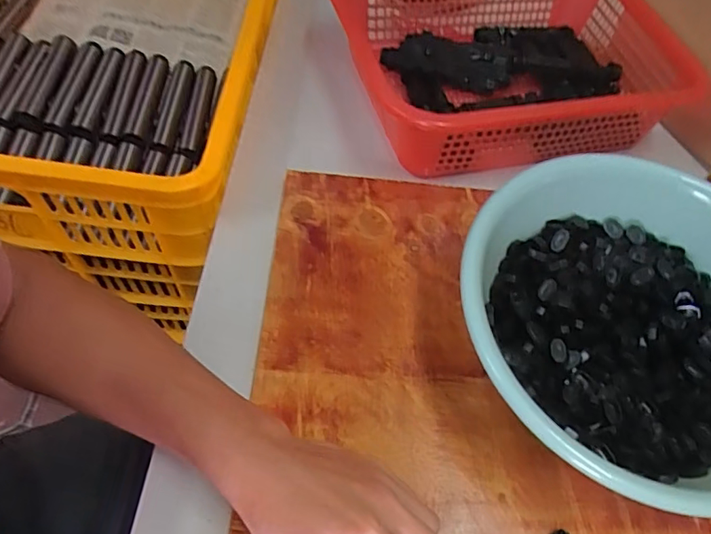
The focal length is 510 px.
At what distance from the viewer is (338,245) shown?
493 mm

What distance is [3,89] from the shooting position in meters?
0.707

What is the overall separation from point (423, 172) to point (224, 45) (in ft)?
1.285

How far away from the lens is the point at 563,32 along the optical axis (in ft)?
2.373

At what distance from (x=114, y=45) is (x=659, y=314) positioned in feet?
2.416

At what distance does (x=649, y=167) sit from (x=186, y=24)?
0.665m

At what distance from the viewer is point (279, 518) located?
0.288 meters

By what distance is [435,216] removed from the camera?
1.700 feet

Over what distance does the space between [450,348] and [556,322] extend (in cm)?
9.5

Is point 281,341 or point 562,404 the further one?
point 281,341

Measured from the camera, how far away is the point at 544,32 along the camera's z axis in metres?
0.726

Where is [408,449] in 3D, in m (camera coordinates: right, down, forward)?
(0.041, 0.142, 0.379)

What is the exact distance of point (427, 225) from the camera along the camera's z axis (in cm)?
51.0

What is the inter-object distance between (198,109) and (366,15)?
9.42 inches

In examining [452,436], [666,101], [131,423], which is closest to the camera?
[131,423]

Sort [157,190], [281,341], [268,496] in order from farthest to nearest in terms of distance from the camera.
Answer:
[157,190], [281,341], [268,496]

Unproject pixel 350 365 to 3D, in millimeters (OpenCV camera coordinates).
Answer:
(-3, 83, 420)

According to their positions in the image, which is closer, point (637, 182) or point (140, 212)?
point (637, 182)

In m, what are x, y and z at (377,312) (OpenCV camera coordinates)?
(0.022, 0.042, 0.453)

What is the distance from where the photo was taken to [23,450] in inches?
21.06

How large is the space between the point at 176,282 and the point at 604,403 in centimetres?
47.0

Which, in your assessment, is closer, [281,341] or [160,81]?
[281,341]

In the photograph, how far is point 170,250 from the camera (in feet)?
1.840
